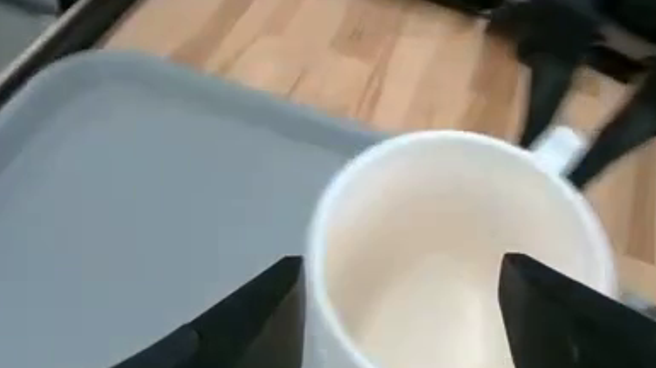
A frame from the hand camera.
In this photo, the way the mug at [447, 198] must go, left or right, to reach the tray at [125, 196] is left.
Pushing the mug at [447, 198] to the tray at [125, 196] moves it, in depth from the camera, farther
